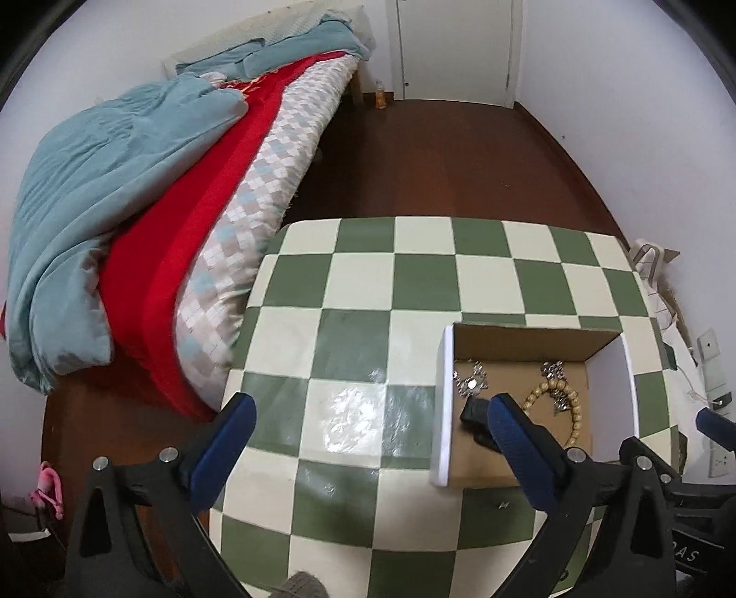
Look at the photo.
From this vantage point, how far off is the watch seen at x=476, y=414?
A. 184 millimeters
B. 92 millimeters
A
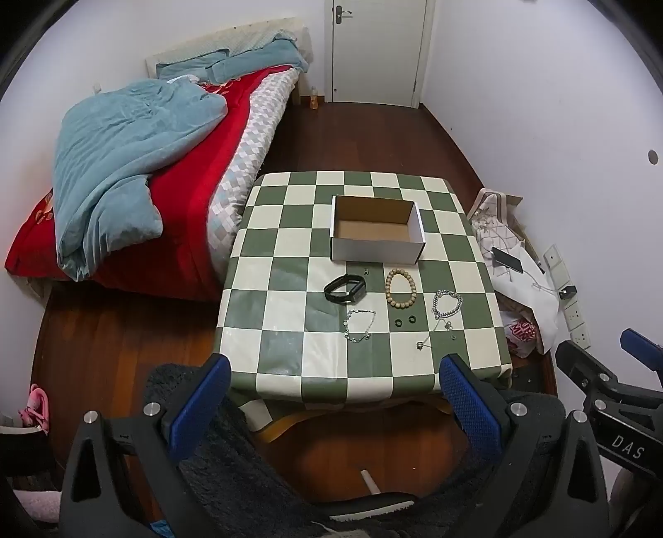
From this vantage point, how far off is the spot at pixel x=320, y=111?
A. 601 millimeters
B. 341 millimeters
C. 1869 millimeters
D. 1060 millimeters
C
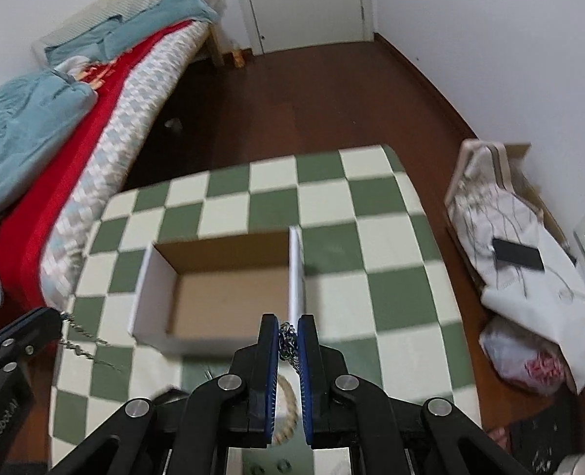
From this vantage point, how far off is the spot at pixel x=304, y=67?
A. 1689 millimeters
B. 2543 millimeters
A
